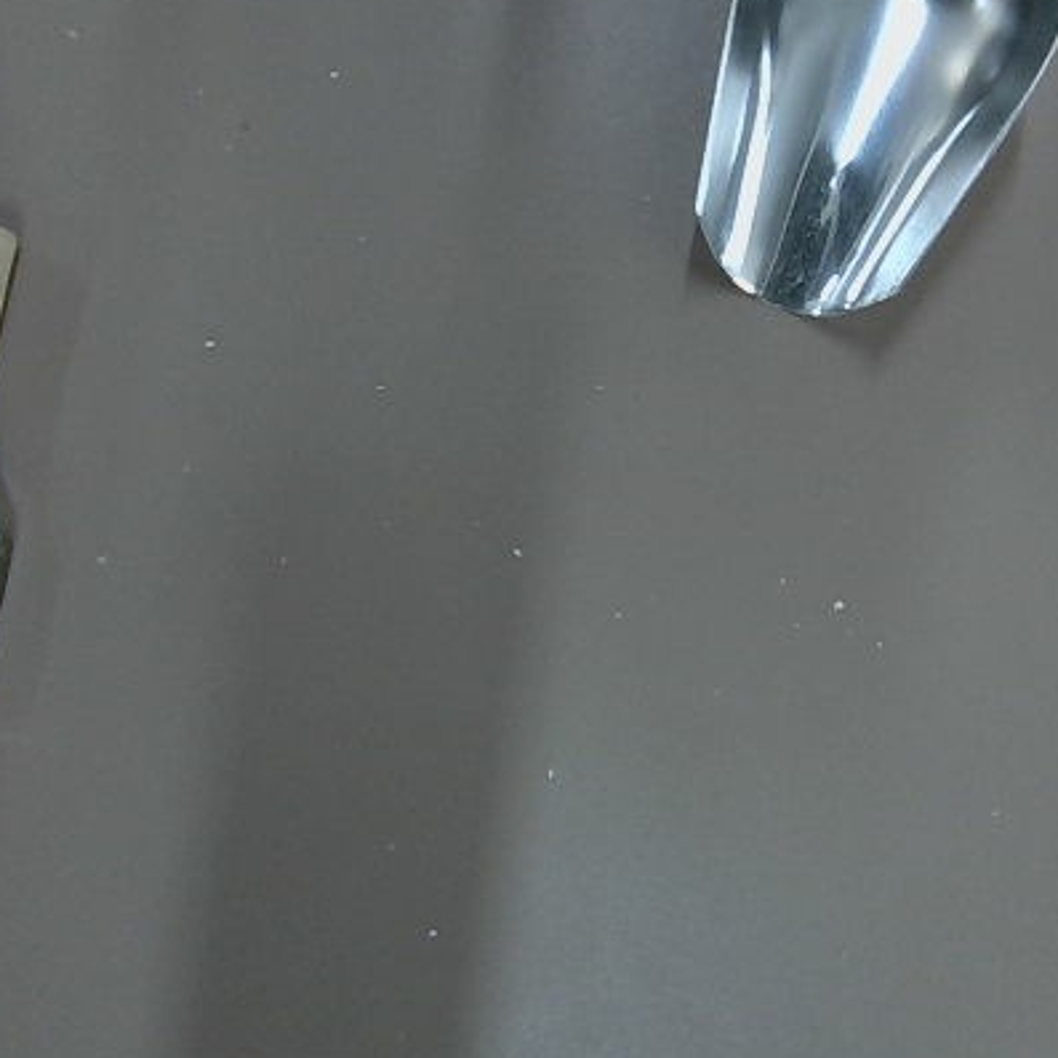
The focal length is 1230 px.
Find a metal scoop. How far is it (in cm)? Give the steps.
Location: (886, 65)
Edges: (729, 21), (1029, 96)
Span in pixels = sqrt((1029 - 729)^2 + (96 - 21)^2) = 309 px
Real span ≈ 9.4 cm
Distance from the camera = focal length * real span / span in pixels = 1230 * 9.4 / 309 = 37.4 cm
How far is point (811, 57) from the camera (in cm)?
38.1
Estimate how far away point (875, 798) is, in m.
0.383
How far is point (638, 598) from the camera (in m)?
0.387
